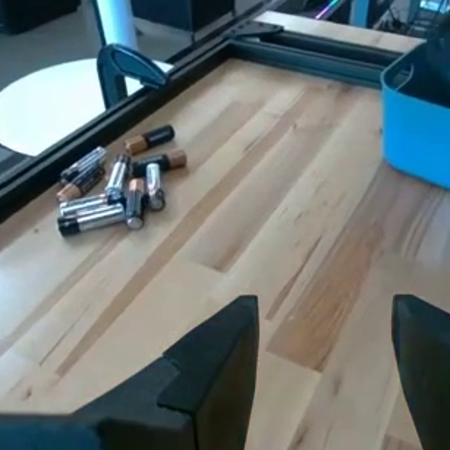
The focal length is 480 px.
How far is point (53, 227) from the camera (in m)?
0.366
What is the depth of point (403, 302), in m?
0.103
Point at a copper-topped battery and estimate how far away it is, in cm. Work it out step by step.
Location: (82, 185)
Edge pixels: (59, 201), (103, 169)
Size in pixels = sqrt((103 - 59)**2 + (201 - 169)**2) = 54 px
True size ~ 4.7 cm
Depth = focal length * true size / size in pixels = 480 * 4.7 / 54 = 41.8 cm
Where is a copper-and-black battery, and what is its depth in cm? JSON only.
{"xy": [141, 142], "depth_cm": 44.2}
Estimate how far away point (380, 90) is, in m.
0.554
